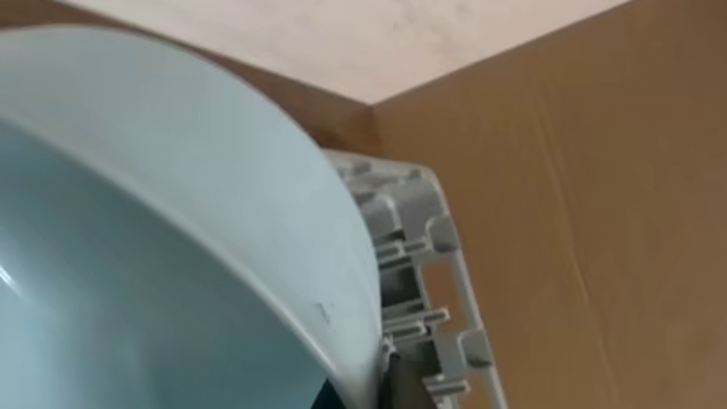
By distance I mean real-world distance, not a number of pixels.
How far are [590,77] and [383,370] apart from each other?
1.805 ft

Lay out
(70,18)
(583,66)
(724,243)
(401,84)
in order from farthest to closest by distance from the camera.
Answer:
1. (401,84)
2. (583,66)
3. (724,243)
4. (70,18)

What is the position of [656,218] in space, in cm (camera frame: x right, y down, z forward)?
(27.4, 1.3, 54.3)

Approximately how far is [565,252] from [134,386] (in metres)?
0.50

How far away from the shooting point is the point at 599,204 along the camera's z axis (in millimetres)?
566

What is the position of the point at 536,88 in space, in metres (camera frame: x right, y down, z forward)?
(0.177, -0.119, 0.591)

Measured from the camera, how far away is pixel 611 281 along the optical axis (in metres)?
0.56

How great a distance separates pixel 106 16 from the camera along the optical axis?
1.119 feet

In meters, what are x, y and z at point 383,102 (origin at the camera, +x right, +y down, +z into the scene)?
(0.023, -0.118, 0.670)

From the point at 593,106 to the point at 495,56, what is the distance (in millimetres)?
114

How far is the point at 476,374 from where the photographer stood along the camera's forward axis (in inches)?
18.04

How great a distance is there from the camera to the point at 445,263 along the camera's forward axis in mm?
482

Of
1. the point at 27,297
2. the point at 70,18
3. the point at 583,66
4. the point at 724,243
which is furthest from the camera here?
the point at 583,66

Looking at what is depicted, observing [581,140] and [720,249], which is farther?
[581,140]

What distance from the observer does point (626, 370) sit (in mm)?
558

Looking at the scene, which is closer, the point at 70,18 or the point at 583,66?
the point at 70,18

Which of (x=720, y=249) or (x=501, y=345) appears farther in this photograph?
(x=501, y=345)

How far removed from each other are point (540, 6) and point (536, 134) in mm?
135

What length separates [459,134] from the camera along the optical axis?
63.0 centimetres

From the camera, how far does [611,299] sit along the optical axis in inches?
22.15

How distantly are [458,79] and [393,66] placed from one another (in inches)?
3.75

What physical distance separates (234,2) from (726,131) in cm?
43.7

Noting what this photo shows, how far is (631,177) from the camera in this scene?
0.55 metres
